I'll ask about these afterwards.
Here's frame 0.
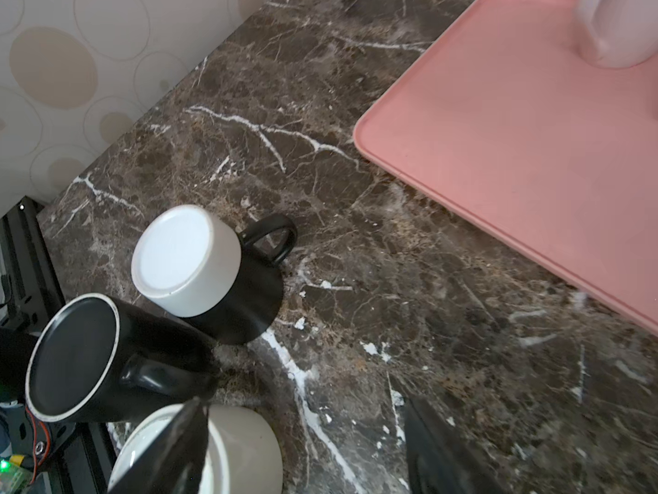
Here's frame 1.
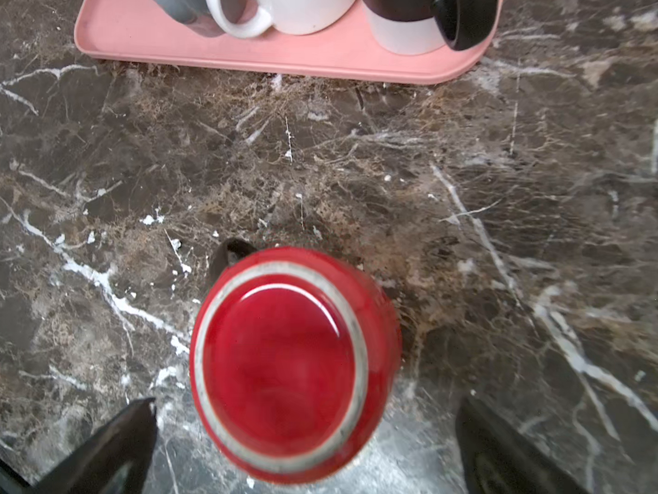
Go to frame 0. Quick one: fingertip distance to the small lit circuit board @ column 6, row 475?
approx. 346 mm

